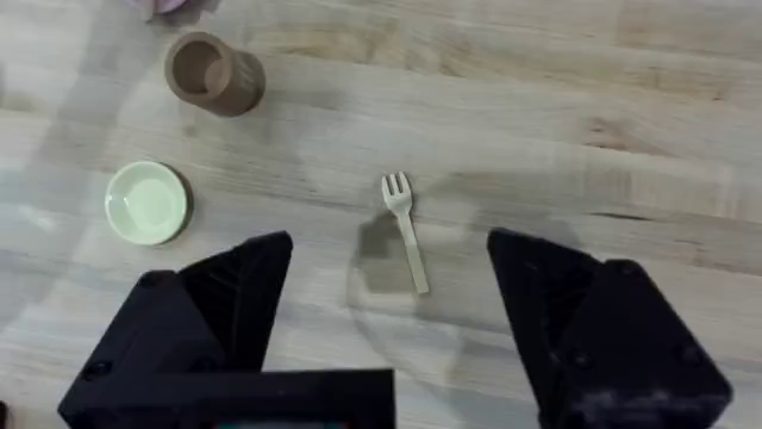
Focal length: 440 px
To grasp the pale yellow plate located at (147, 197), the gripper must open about 81mm.
